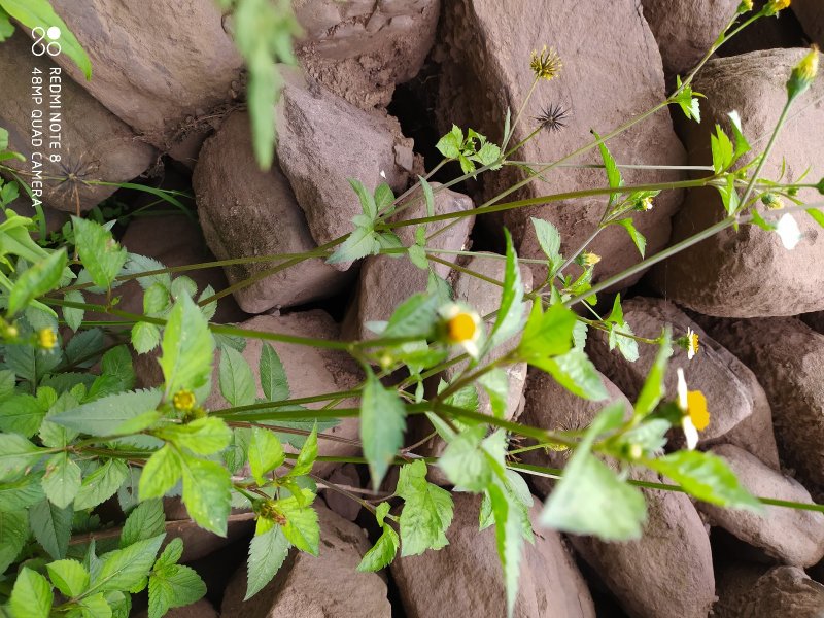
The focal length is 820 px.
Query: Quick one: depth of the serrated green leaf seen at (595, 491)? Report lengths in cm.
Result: 27.3 cm
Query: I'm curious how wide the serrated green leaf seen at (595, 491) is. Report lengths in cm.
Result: 3.1 cm
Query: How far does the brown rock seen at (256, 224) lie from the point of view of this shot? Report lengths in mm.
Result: 616 mm
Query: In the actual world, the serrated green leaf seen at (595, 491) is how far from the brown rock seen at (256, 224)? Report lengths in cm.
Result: 40.6 cm
